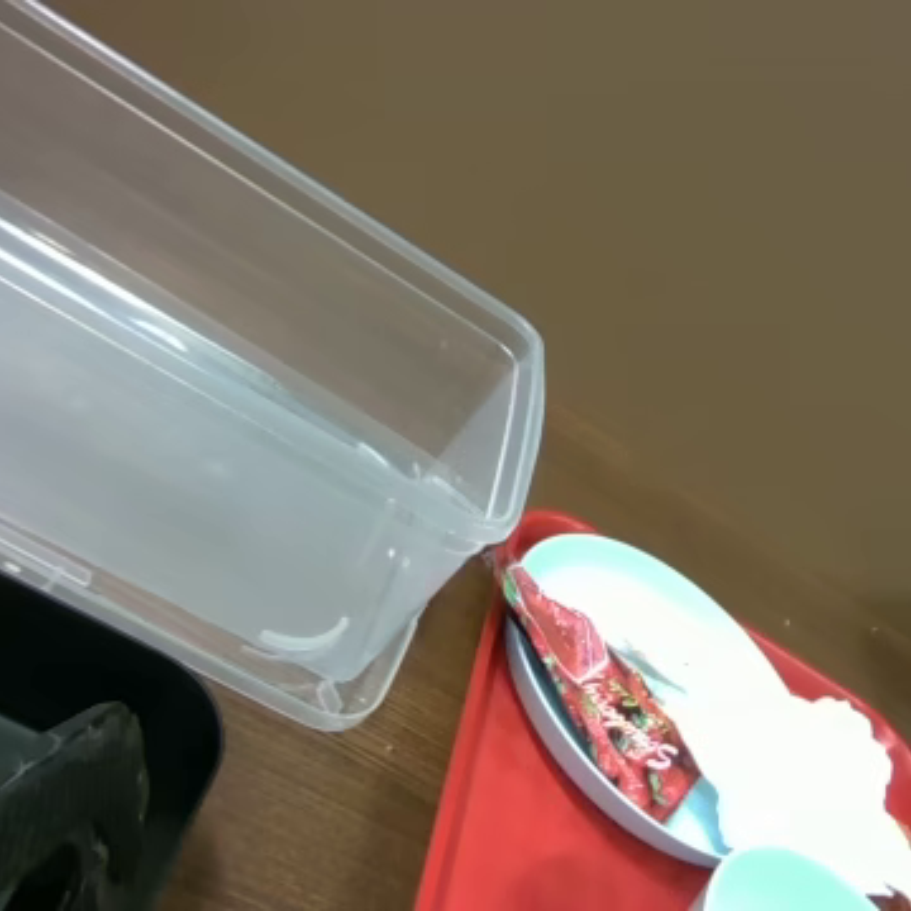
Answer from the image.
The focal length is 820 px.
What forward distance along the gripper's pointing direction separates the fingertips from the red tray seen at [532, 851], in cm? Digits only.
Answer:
13.5
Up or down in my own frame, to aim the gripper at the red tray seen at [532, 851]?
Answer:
down
